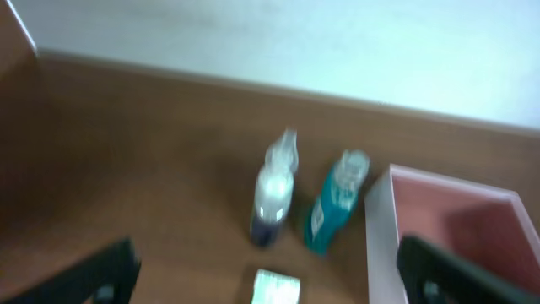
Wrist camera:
> Does the point at [319, 28] appear deeper in the image than the point at [118, 67]? Return JSON.
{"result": false}
> How far does the camera sit from the point at [216, 236] (centimeters)? Return JSON.
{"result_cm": 40.4}
> What's the distance to the point at [40, 221] from the camera position (centimeters)? Return JSON.
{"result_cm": 38.7}
> Please tell me the depth of the point at [123, 270] as seen from the camera. (in centimeters) Return JSON.
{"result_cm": 8.7}
